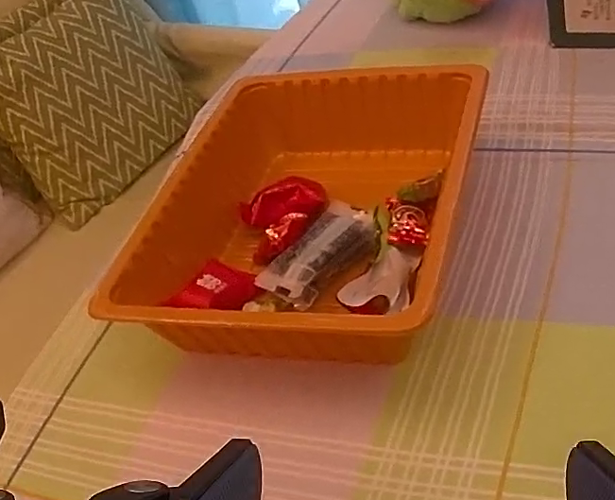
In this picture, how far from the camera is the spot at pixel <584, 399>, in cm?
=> 36.1 centimetres
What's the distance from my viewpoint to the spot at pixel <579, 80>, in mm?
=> 595 millimetres
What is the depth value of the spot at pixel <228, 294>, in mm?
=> 470 millimetres
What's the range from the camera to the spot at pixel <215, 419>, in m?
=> 0.422 metres
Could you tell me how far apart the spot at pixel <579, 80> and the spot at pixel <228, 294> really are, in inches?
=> 14.6 inches
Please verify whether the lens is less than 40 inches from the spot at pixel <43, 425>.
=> Yes
